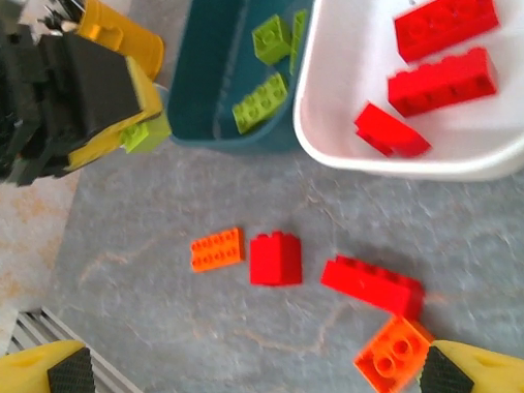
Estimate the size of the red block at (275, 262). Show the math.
True size ~ 4.4 cm
Opposite edges: (275, 231), (275, 285)
Size in pixels = 285 - 231 = 54 px
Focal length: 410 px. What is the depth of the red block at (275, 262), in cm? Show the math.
Depth = focal length * true size / size in pixels = 410 * 4.4 / 54 = 33.4 cm
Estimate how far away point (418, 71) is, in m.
0.274
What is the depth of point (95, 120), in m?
0.217
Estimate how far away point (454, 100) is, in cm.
27.5
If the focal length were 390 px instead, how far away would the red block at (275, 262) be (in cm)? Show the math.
Depth = focal length * true size / size in pixels = 390 * 4.4 / 54 = 31.8 cm
